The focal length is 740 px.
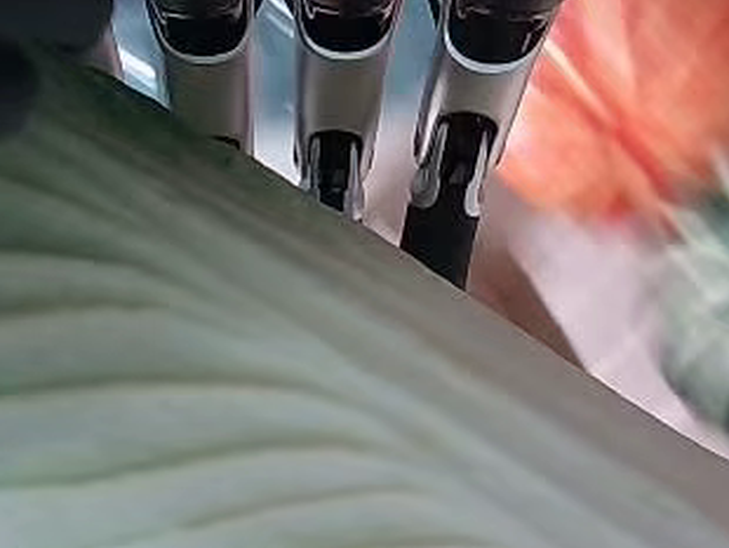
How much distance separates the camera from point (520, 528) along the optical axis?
9.0cm

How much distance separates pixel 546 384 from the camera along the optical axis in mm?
100

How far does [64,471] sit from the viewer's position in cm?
7.7

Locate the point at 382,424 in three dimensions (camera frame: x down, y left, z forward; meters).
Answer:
(0.018, -0.002, 0.089)

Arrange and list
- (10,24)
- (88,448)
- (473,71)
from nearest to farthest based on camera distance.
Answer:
(10,24) < (88,448) < (473,71)

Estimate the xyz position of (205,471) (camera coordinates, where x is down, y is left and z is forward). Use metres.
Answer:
(0.023, 0.018, 0.082)

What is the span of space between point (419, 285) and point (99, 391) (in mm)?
43

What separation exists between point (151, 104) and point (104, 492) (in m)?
0.049

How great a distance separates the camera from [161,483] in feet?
0.263

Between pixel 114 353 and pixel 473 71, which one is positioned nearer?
pixel 114 353

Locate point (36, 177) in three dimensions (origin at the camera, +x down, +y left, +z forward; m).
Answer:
(-0.011, 0.037, 0.083)

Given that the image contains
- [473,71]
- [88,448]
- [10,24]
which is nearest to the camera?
[10,24]

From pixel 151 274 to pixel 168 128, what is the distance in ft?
0.066

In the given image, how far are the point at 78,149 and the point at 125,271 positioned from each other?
1.5 cm

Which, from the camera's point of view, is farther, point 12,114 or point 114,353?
point 114,353

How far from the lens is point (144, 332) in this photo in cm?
8.3

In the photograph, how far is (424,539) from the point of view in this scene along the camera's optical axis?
8.7 cm

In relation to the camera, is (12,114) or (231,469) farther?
(231,469)

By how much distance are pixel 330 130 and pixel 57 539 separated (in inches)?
3.70

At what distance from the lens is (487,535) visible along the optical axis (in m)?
0.089

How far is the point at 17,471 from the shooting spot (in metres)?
0.076

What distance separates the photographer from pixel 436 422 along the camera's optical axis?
9.1 cm
